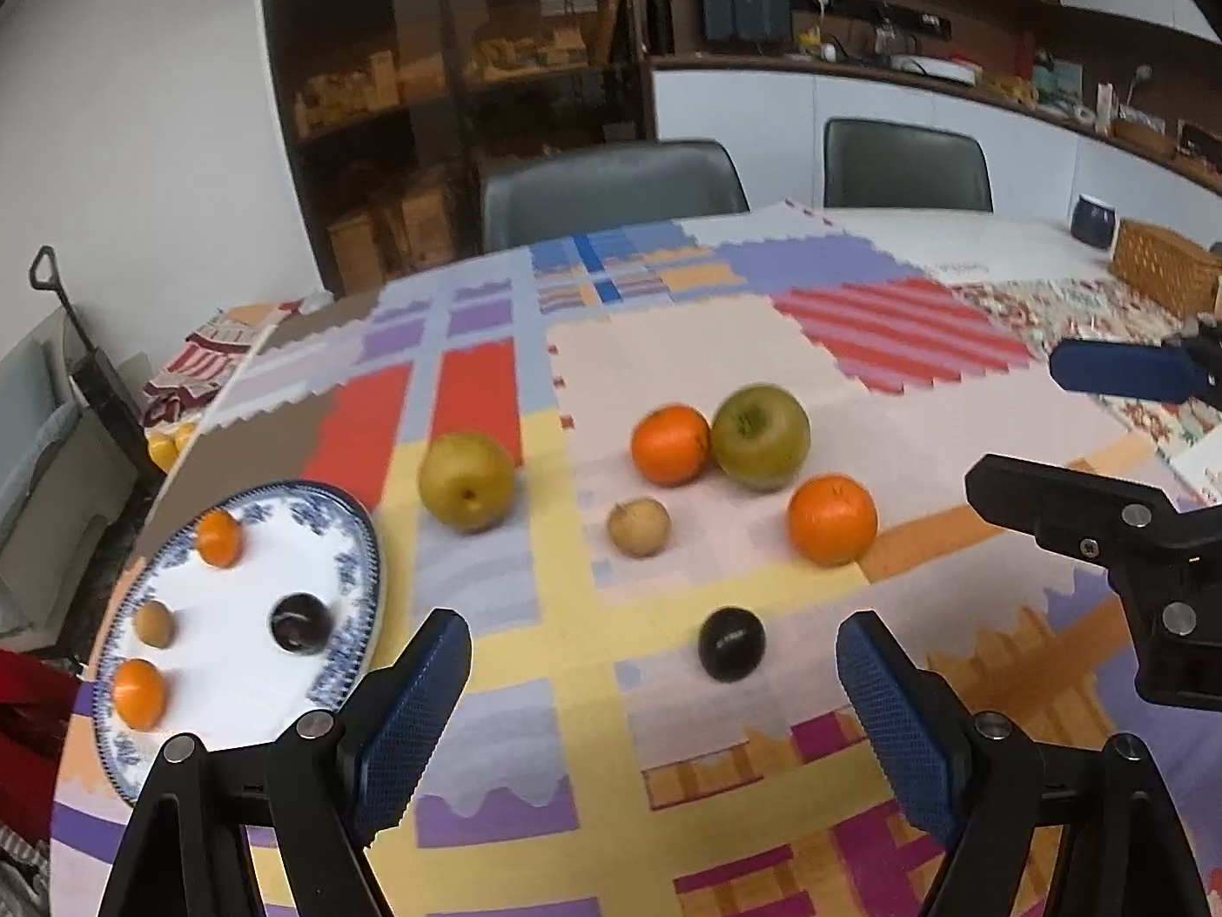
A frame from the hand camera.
Does the small brown fruit surpass 1.6cm in width? Answer in JSON.
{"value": true}
is the dark plum thinner than 4cm across
Answer in JSON.
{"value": true}
Hey, how wide's the green apple? (Unit: centimeters) Answer in JSON.
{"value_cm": 4.7}
Tell me how far it is between the blue-rimmed plate near (347, 579) and the dark plum near (732, 644). (Unit: centimeters) Answer in JSON.
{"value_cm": 18.1}
between the small brown fruit and the table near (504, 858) which is further from camera
Answer in JSON.
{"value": "small brown fruit"}
